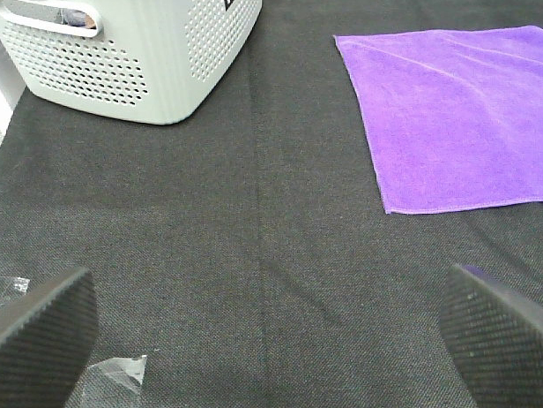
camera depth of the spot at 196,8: 0.469 metres
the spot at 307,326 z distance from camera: 0.383 metres
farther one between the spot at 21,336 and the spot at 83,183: the spot at 83,183
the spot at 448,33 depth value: 0.663 metres
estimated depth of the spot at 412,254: 0.425 metres
